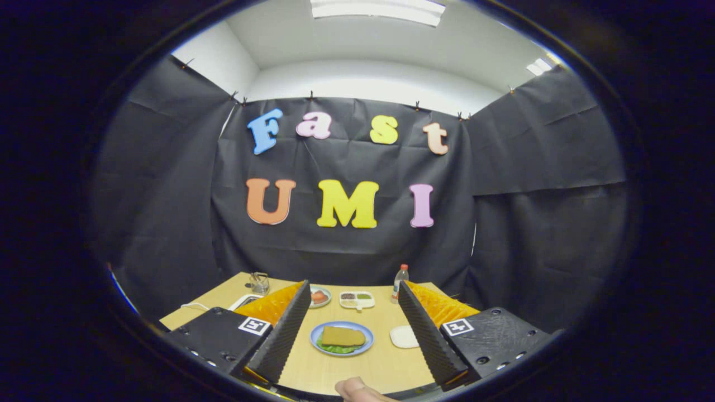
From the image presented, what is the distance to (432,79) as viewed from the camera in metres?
1.239

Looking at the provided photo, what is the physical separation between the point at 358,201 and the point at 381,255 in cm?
39.9

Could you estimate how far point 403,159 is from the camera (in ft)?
3.662

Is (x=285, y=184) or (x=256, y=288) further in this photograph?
(x=285, y=184)

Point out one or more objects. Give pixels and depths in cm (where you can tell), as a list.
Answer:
- bread slice [342,336]: 42.3 cm
- bench [357,365]

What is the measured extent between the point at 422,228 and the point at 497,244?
1.728ft

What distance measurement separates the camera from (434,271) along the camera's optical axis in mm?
1077

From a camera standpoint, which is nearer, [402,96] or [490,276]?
[490,276]

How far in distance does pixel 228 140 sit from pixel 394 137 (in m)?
1.163

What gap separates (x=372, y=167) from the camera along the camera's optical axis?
3.553ft

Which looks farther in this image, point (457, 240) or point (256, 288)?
point (457, 240)

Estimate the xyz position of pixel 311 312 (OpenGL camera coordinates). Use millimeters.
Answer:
(-208, -506, -588)

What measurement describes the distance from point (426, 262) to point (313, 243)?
73.8 cm

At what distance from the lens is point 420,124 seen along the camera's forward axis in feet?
3.795

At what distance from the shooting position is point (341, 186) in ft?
3.463

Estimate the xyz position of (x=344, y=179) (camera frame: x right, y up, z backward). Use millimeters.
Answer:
(-108, 173, -1057)

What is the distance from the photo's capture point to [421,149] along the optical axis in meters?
1.132

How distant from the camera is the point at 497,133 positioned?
0.840 metres
